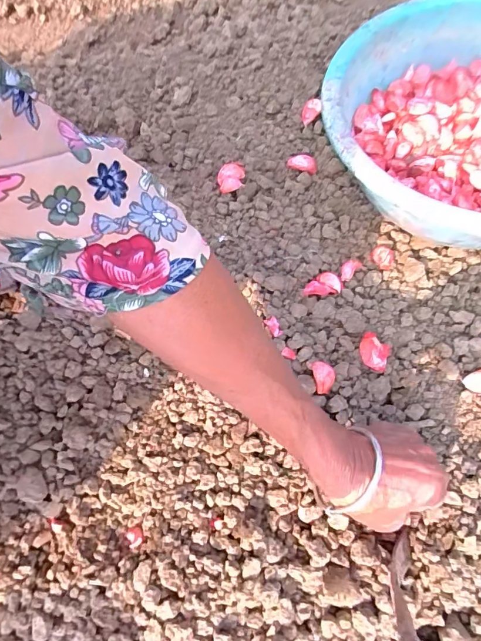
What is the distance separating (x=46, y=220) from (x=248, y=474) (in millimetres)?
295

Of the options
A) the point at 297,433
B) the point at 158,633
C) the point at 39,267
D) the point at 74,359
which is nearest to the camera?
the point at 39,267

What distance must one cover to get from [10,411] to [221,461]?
21.5cm

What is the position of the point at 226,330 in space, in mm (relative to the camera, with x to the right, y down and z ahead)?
(-8, 6, 249)

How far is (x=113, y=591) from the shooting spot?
0.356 meters

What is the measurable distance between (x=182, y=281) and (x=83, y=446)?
260mm

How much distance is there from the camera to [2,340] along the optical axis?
1.485 feet

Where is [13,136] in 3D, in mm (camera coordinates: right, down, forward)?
(-85, -69, 162)

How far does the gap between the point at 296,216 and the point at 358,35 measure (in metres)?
0.195

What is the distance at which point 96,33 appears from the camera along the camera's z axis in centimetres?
73.0

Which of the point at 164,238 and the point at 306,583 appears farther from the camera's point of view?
the point at 306,583

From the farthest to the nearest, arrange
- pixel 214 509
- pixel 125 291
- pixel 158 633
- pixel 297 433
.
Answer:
pixel 214 509, pixel 158 633, pixel 297 433, pixel 125 291

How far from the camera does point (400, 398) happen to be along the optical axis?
16.18 inches

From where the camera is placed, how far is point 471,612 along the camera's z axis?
348mm

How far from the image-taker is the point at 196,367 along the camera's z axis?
26.0 centimetres

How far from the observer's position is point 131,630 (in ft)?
1.139

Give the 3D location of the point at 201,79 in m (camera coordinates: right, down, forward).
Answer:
(-0.054, -0.335, 0.599)

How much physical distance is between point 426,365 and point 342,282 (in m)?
0.118

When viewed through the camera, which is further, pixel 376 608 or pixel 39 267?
pixel 376 608

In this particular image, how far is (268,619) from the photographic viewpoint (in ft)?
1.147

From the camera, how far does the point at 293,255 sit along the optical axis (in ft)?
1.546

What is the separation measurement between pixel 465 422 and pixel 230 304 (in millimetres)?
285

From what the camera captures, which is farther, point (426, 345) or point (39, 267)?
point (426, 345)
